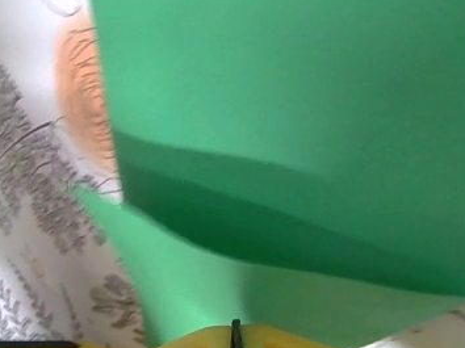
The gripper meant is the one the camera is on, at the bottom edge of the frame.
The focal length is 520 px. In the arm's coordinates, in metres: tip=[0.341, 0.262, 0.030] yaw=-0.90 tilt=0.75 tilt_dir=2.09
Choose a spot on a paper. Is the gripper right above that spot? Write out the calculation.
Paper: pixel (318, 34)
Where the gripper would land: (287, 308)
Offset right in the image ≈ 0.005 m
Offset up in the image ≈ 0.055 m
Image right, in the arm's axes = (cos(yaw), sin(yaw)) = (cos(-0.90), sin(-0.90)) = (0.622, -0.783)
Image up, in the arm's axes = (-sin(yaw), cos(yaw)) = (0.783, 0.622)
Move = offset right · image right + offset up · image up = 0.005 · (0.622, -0.783) + 0.055 · (0.783, 0.622) = (0.046, 0.030) m
Goal = tip + move = (0.341, 0.262) + (0.046, 0.030) = (0.387, 0.292) m
Distance to move = √(0.046² + 0.030²) = 0.055 m
Lined up (within 0.02 m)? 0.055 ≥ 0.02, so no
